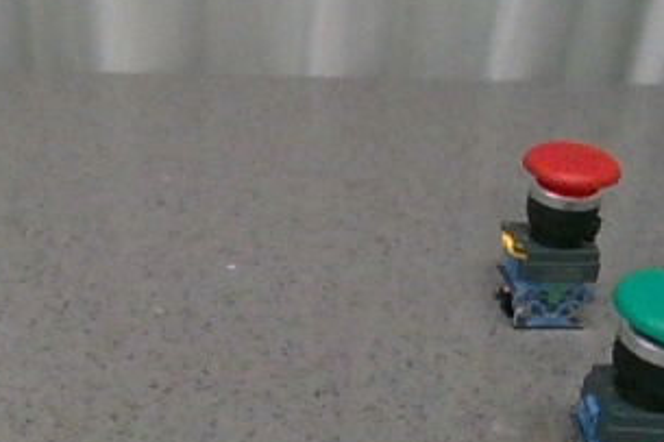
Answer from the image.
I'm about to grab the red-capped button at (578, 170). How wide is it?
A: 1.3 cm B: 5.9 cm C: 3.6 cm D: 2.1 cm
C: 3.6 cm

